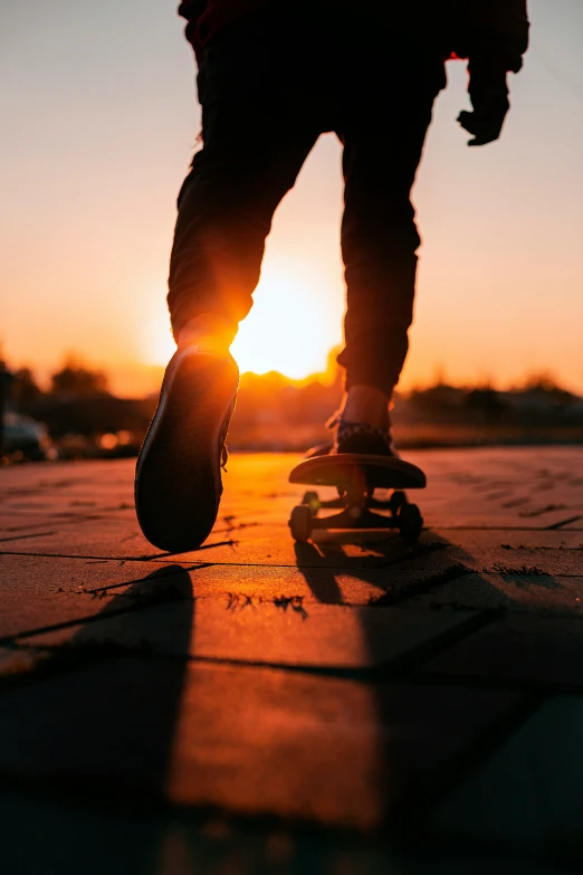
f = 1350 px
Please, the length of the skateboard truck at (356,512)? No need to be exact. Approx. 0.2 m
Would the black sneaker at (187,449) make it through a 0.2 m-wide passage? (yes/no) Yes
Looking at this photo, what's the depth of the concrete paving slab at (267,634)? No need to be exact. Approx. 1.3 m
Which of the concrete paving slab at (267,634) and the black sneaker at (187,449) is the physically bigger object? The concrete paving slab
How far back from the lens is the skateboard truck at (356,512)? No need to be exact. Approx. 2.1 m
